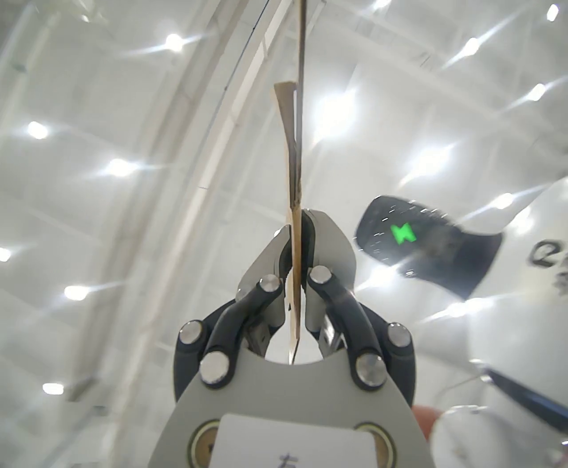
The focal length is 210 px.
depth of the point at (161, 260): 3.87 m
straight-line distance the point at (125, 405) to the point at (161, 260): 3.30 m
lens-to-point at (251, 246) distance: 4.32 m
